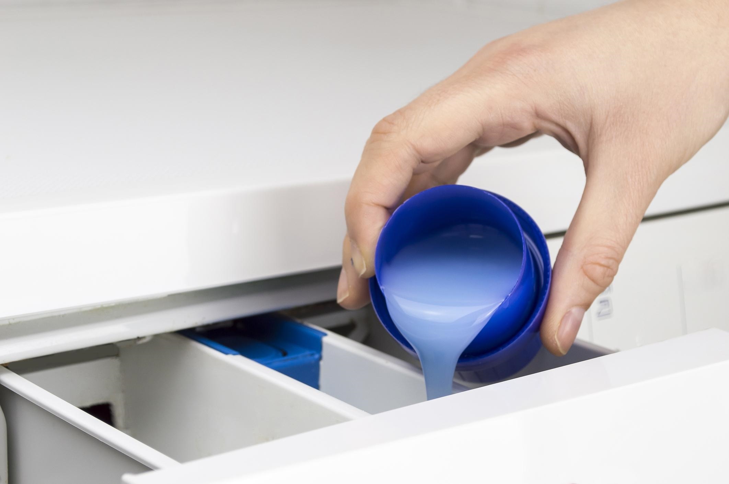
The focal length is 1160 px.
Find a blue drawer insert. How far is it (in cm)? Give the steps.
Pixel: (268, 343)
Edges: (181, 332), (321, 357)
Size in pixels = √((321 − 181)² + (357 − 332)²) = 142 px
Actual size ≈ 4.9 cm
Distance from the camera = focal length × actual size / size in pixels = 1160 × 4.9 / 142 = 40.0 cm
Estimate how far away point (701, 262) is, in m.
0.469
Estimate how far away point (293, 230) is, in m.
0.368
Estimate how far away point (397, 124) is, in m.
0.349
